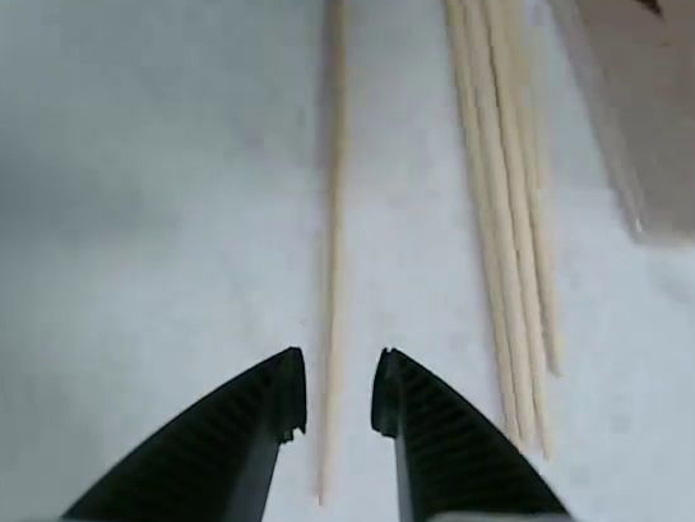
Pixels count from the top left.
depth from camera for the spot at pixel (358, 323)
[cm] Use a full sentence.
Relative to the camera, the spot at pixel (358, 323) sits at a depth of 20.2 cm.
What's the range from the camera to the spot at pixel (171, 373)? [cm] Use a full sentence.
The distance between the lens and the spot at pixel (171, 373) is 19.2 cm.
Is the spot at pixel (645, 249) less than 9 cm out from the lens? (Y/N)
N
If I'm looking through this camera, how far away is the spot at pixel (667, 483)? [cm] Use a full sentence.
Along the camera's viewing axis, the spot at pixel (667, 483) is 23.9 cm out.
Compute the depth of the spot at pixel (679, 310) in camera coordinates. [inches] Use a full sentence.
The estimated depth of the spot at pixel (679, 310) from the camera is 9.0 in.
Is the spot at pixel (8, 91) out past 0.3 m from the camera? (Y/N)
N
